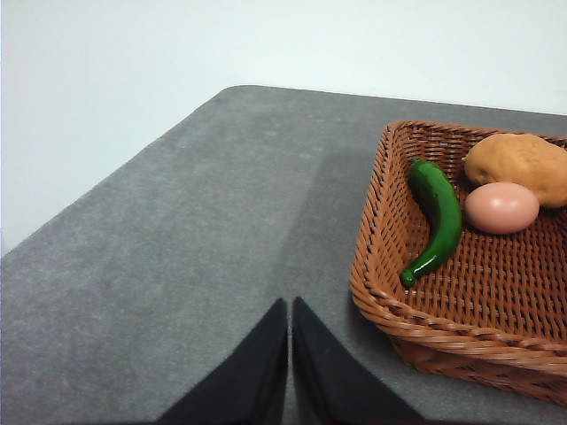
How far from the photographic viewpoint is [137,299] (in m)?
0.280

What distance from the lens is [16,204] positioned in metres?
0.916

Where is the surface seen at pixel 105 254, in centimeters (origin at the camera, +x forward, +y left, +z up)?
(31.9, 14.5, -3.3)

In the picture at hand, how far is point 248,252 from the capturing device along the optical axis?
12.91 inches

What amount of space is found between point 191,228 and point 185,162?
0.136 metres

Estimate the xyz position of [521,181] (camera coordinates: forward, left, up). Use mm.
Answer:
(353, -202, 28)

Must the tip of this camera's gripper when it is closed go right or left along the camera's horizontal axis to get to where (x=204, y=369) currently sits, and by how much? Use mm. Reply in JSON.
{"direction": "left", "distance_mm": 51}

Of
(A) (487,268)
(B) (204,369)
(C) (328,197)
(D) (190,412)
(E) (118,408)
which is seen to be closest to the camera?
(D) (190,412)

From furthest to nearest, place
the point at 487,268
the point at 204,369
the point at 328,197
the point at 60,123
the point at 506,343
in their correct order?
the point at 60,123 → the point at 328,197 → the point at 487,268 → the point at 204,369 → the point at 506,343

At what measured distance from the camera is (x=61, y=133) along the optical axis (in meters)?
0.830

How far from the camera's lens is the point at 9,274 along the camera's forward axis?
297mm

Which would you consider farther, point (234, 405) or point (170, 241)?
point (170, 241)

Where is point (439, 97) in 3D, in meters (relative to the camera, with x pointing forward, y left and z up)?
(0.683, -0.253, 0.195)

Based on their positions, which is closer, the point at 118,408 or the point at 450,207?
the point at 118,408

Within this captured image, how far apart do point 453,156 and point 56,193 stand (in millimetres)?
835

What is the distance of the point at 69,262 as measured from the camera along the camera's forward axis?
1.018 ft

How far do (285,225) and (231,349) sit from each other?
5.50 inches

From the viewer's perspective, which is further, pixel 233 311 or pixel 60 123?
pixel 60 123

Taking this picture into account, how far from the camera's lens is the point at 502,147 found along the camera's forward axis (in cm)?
36.1

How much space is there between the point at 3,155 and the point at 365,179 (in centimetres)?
81.9

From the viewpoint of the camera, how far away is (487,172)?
367mm

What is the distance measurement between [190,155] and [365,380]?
433mm

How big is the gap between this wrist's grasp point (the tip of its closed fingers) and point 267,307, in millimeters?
159

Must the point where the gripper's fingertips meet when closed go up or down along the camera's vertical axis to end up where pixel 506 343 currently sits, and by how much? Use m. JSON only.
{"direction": "down", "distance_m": 0.032}

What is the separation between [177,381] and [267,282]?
0.095 m

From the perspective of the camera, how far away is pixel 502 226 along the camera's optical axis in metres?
0.325

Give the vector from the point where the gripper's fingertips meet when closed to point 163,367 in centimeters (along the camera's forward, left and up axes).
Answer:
(11.3, 7.5, -6.0)
